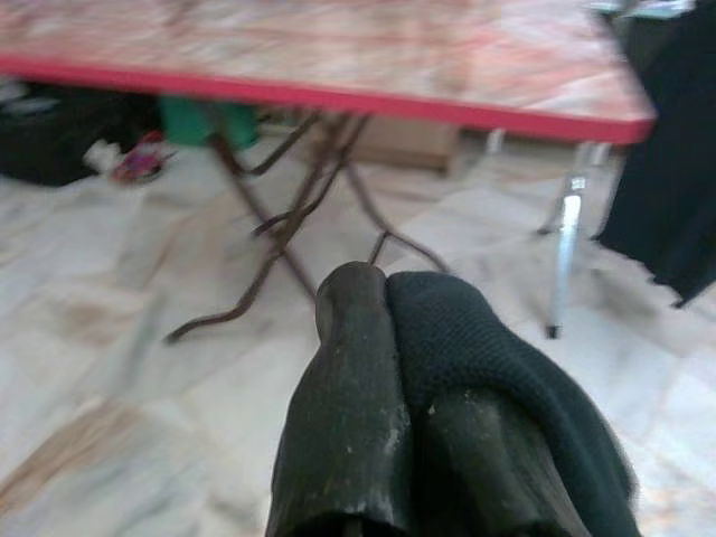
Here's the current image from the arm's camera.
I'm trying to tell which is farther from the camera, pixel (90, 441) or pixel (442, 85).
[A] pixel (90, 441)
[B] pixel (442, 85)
[A] pixel (90, 441)
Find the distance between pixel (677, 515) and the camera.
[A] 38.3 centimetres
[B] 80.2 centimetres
[B] 80.2 centimetres
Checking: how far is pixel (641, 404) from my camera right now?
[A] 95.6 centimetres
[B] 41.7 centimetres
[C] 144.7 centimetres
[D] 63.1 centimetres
[A] 95.6 centimetres
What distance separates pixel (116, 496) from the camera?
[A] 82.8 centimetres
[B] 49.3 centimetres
[A] 82.8 centimetres
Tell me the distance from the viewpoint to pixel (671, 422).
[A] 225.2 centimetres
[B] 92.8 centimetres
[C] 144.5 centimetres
[B] 92.8 centimetres
